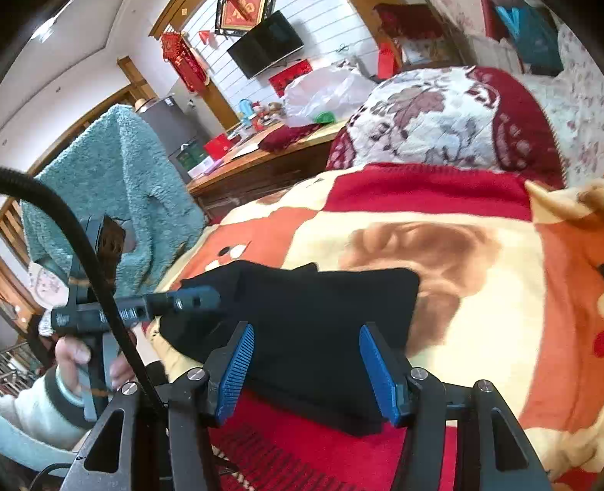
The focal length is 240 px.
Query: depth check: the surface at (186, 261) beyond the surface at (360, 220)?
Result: Yes.
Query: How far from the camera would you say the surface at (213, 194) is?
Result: 1308mm.
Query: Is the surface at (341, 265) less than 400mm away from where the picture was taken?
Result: Yes.
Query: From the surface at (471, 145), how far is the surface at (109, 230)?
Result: 517mm.
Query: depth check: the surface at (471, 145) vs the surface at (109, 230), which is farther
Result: The surface at (471, 145).
